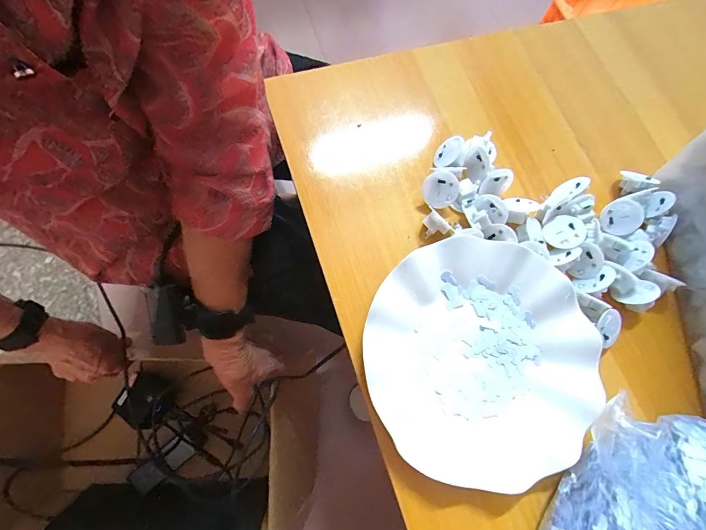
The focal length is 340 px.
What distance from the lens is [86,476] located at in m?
0.575

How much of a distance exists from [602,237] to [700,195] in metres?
0.083

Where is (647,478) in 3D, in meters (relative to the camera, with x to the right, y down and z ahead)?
(0.202, 0.147, 0.230)

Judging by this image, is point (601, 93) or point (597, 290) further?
point (601, 93)

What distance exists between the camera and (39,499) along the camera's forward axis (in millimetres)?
522

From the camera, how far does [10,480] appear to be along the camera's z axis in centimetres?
52.3

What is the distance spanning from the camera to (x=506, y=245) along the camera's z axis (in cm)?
28.5

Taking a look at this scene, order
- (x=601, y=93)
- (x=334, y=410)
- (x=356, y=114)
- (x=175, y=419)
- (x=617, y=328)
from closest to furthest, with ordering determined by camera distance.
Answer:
(x=617, y=328) < (x=356, y=114) < (x=601, y=93) < (x=175, y=419) < (x=334, y=410)

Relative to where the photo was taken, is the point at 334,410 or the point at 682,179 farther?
the point at 334,410

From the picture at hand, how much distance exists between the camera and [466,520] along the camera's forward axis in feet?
0.808

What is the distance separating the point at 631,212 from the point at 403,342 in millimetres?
247

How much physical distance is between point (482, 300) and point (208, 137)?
26.3cm

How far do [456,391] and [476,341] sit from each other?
4.4cm

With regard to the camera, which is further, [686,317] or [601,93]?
[601,93]

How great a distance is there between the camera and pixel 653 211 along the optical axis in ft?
1.013

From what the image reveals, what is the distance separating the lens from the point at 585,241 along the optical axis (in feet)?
0.958

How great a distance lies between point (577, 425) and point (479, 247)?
0.496 ft

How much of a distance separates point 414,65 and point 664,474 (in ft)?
1.356

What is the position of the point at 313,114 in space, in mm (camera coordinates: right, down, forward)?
(-40, -152, 339)

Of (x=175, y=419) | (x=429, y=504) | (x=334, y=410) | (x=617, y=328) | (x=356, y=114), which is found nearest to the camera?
(x=429, y=504)

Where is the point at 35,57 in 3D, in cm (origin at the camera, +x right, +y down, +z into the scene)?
(-16.7, -10.9, 17.6)

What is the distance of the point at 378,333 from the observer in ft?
0.857

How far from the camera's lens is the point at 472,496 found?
0.255m
